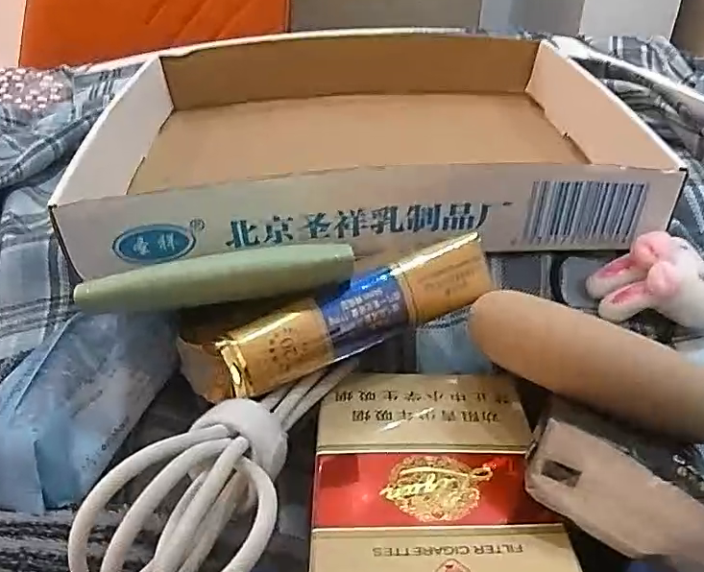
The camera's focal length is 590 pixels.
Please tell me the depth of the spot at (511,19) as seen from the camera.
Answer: 61.1 in or so.
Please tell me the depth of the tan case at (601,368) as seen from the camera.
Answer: 4.8 in or so.
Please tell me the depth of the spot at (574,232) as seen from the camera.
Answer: 8.6 in or so.
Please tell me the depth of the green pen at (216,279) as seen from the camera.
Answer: 5.6 in or so.
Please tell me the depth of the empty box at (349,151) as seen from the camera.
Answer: 11.9 in or so.
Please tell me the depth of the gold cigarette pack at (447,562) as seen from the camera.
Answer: 4.0 in or so.
